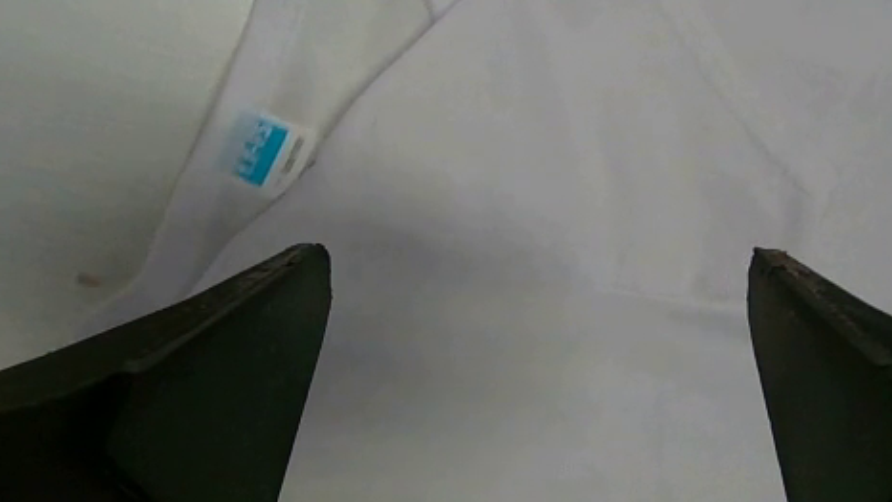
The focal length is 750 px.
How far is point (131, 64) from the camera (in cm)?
21.5
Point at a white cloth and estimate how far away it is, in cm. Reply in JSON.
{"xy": [638, 10], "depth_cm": 26.7}
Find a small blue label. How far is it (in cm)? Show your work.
Location: (263, 144)
Endpoints: (245, 180), (275, 120)
Span in pixels = √((275 - 245)² + (180 - 120)²) = 67 px
Actual span ≈ 2.1 cm
Distance from the camera = focal length × actual span / span in pixels = 750 × 2.1 / 67 = 23.5 cm
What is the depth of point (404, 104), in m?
0.244
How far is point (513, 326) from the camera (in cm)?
27.4
